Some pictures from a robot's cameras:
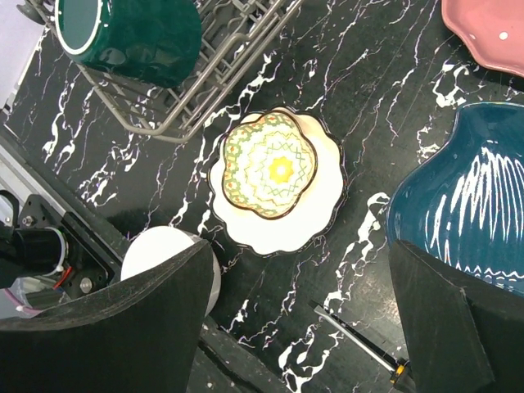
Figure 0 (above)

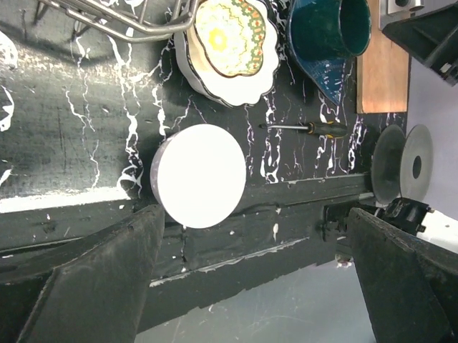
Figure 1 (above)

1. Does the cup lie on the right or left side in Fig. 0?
left
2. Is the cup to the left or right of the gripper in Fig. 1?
right
